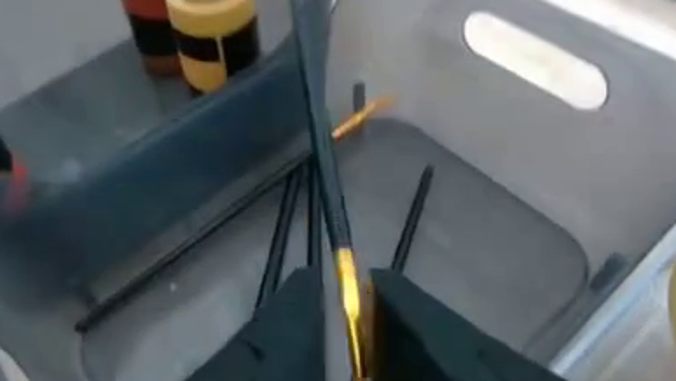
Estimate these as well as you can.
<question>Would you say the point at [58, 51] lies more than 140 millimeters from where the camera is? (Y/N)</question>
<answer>Y</answer>
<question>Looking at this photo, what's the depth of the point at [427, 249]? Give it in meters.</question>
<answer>0.235 meters</answer>
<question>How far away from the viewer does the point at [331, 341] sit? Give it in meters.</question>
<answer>0.209 meters</answer>
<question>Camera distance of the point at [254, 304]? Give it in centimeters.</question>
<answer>21.9 centimeters</answer>
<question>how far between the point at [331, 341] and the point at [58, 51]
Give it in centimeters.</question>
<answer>21.2 centimeters</answer>
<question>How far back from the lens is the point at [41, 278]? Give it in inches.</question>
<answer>7.6 inches</answer>
